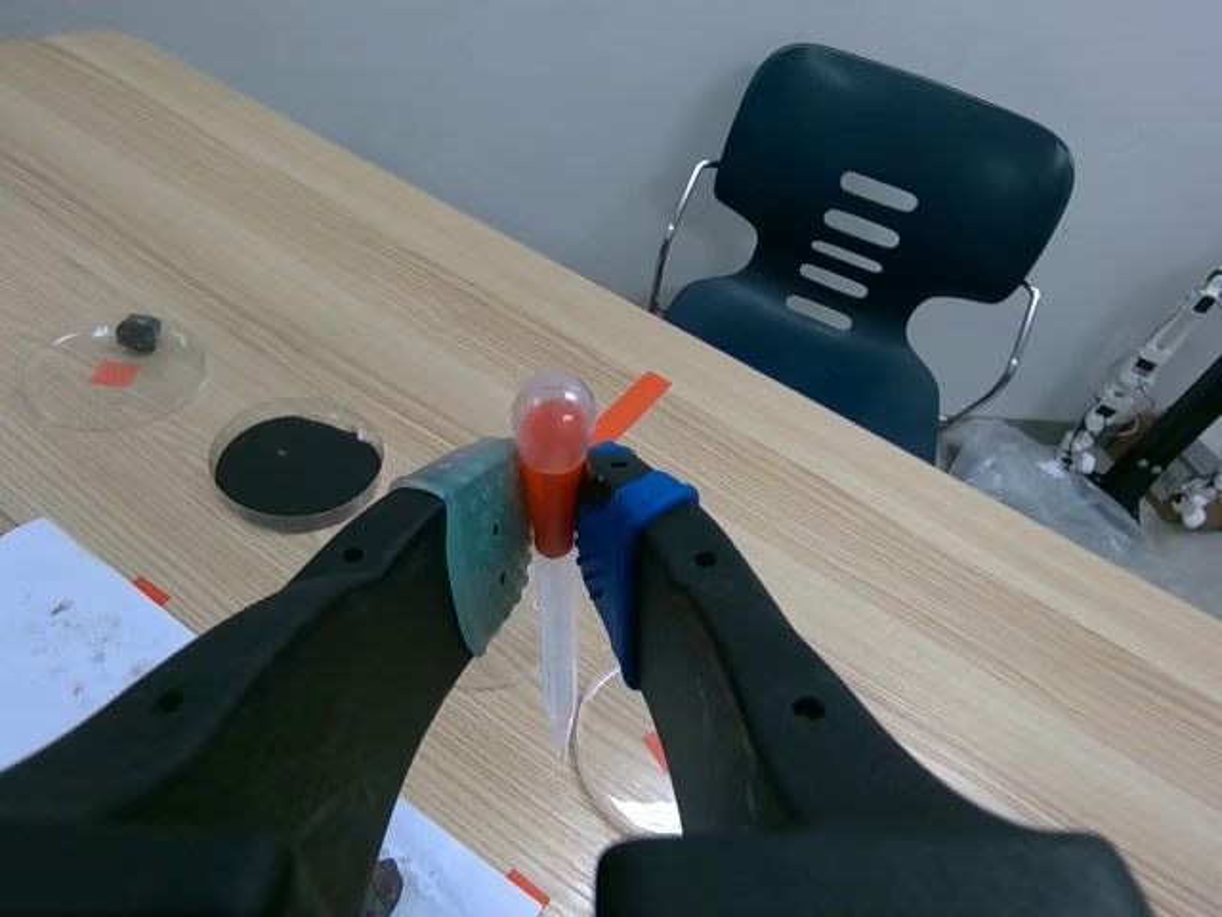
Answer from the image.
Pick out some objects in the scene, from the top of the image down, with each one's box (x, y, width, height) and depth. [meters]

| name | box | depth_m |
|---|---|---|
| dark green chair | [649, 46, 426, 414] | 1.038 |
| black rock | [116, 313, 46, 40] | 0.437 |
| clear petri dish | [21, 321, 185, 109] | 0.420 |
| petri dish with black powder | [210, 399, 174, 132] | 0.407 |
| clear plastic bag | [945, 418, 254, 186] | 1.591 |
| white paper sheet | [0, 520, 540, 397] | 0.324 |
| clear petri dish | [575, 669, 107, 168] | 0.340 |

